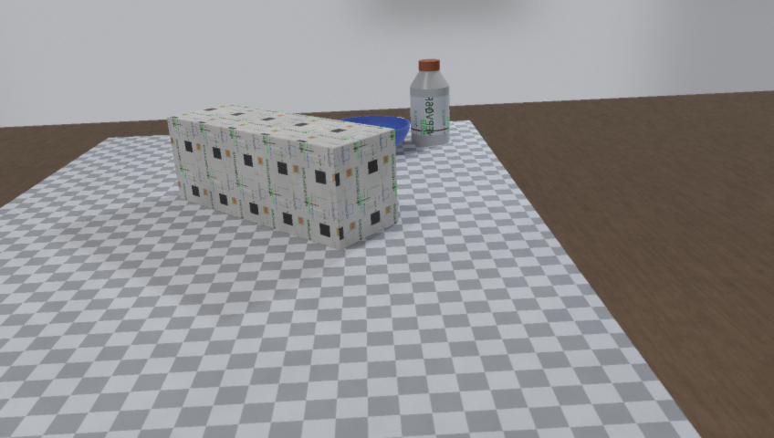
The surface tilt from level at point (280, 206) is 90°.
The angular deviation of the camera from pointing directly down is 69°.
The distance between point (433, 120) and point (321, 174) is 0.368 meters.
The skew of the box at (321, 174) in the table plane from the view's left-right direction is 40°.
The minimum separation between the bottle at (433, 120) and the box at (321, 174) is 0.251 meters.
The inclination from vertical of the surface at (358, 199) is 0°.
